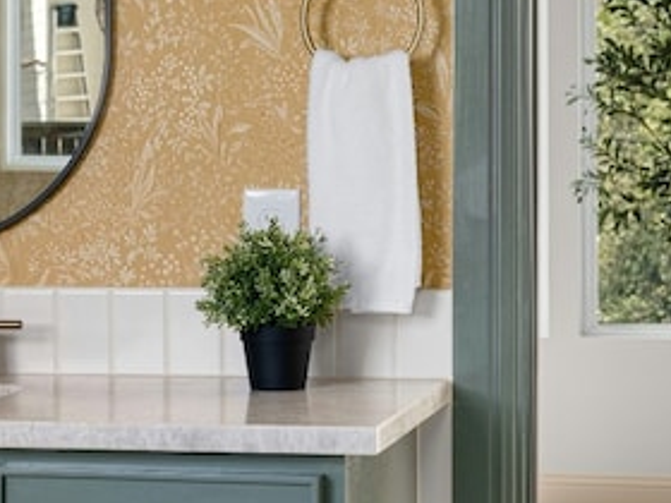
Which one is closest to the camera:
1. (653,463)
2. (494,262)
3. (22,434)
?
(22,434)

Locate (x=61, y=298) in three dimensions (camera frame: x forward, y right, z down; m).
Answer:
(2.64, -0.39, 0.07)

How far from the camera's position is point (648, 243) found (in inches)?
268

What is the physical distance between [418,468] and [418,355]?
152 mm

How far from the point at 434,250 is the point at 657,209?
428 centimetres

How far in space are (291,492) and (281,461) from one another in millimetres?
35

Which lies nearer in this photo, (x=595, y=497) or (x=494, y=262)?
(x=494, y=262)

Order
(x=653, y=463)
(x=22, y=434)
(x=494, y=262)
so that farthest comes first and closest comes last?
(x=653, y=463) > (x=494, y=262) > (x=22, y=434)

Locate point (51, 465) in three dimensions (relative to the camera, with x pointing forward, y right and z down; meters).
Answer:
(2.06, -0.31, 0.24)

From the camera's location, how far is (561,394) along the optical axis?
674cm

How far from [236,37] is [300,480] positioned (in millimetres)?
816

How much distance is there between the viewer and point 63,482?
2.05 metres

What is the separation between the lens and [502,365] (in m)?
2.54

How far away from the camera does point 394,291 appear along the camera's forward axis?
8.27 ft

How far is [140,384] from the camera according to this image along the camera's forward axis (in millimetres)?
2489

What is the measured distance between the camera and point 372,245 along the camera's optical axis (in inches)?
99.8

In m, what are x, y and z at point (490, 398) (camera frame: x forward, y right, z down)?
(2.54, 0.21, 0.20)

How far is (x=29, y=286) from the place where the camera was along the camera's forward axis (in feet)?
8.70

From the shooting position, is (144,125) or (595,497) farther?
(595,497)

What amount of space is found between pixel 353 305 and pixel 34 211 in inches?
19.0

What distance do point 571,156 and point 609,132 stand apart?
161mm

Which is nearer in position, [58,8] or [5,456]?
[5,456]

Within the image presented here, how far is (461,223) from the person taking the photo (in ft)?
8.32
